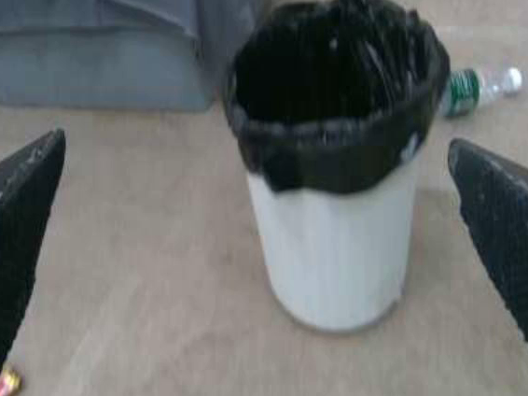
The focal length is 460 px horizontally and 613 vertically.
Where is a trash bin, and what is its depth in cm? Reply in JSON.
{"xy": [333, 91], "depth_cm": 65.8}
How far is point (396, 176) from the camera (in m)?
0.477
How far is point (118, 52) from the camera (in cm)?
103.5
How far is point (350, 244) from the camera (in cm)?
51.2
